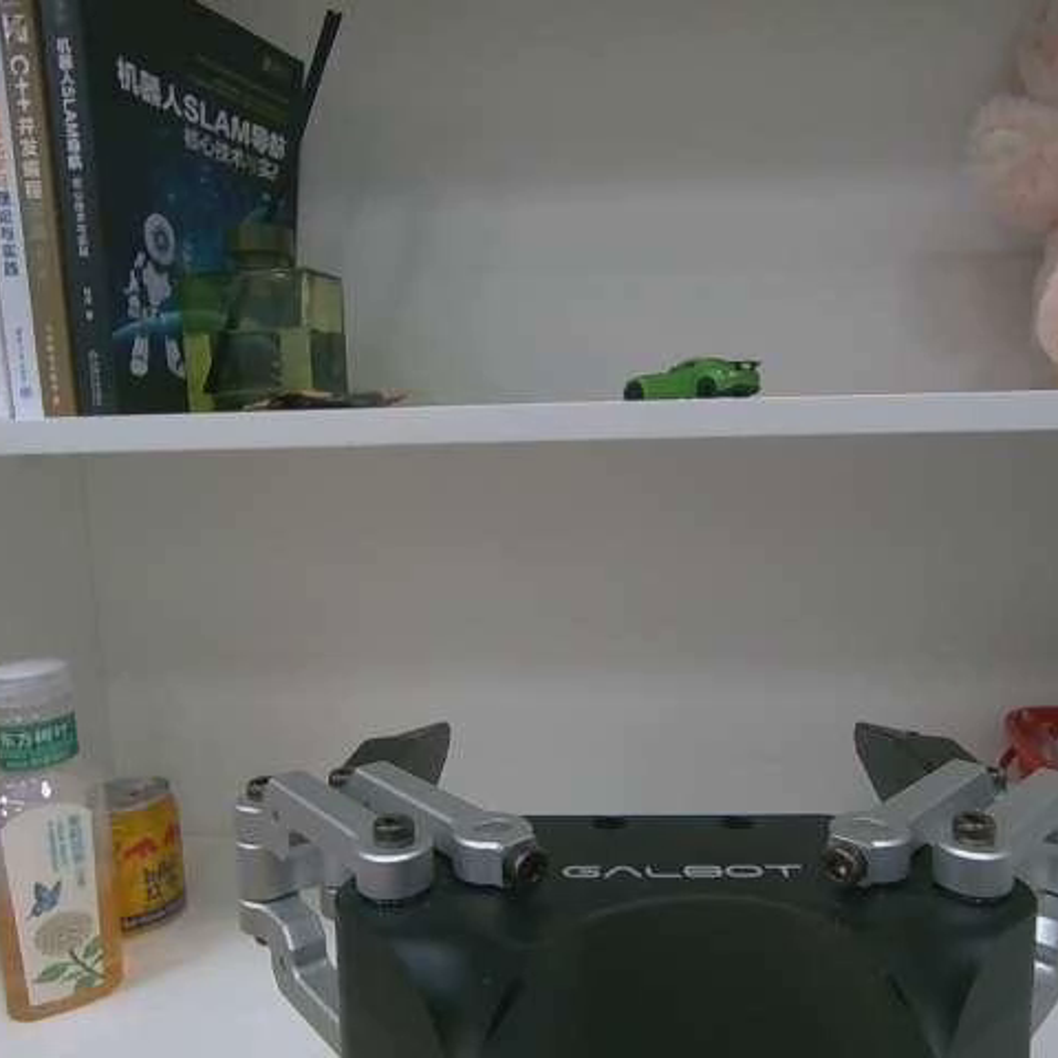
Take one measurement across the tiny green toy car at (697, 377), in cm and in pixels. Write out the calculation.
Physical size ~ 7.6 cm
Opposite edges: (628, 380), (758, 376)
Size in pixels = sqrt((758 - 628)**2 + (380 - 376)**2) = 130 px
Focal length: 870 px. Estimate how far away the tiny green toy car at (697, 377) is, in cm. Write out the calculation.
Depth = focal length * physical size / size in pixels = 870 * 7.6 / 130 = 50.9 cm
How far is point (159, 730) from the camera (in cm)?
71.1
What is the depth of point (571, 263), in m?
0.635
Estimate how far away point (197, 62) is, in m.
0.535
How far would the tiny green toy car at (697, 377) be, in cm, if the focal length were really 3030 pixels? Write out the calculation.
Depth = focal length * physical size / size in pixels = 3030 * 7.6 / 130 = 177.1 cm
